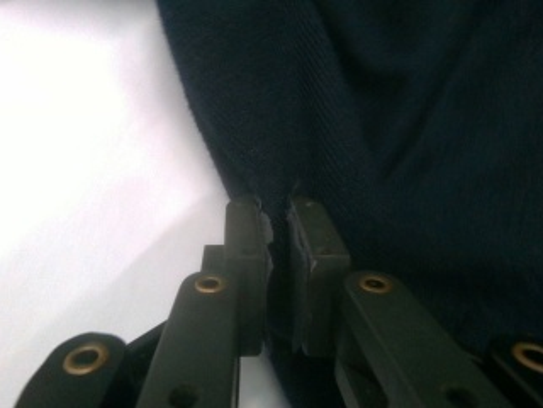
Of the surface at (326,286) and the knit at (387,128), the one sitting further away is the knit at (387,128).
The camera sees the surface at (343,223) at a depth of 0.133 m.
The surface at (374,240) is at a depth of 0.137 m.
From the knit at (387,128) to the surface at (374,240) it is 0.052 m.
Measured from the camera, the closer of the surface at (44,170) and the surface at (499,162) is the surface at (44,170).
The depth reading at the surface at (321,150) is 0.130 m.
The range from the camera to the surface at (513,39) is 0.182 m.
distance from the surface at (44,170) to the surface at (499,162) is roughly 0.190 m
